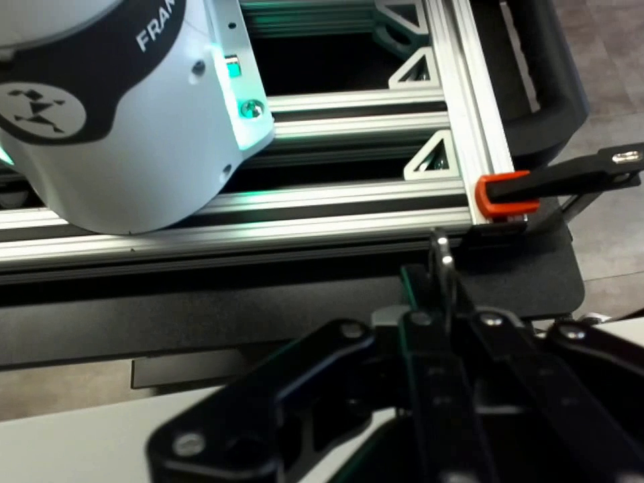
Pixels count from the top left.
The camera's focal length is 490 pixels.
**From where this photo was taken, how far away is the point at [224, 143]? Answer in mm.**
308 mm

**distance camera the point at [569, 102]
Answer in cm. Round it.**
36 cm

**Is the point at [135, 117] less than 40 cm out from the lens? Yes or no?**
Yes

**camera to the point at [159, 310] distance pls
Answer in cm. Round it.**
34 cm

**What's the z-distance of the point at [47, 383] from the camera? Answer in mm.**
1176 mm

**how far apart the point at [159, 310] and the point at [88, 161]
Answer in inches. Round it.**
5 in

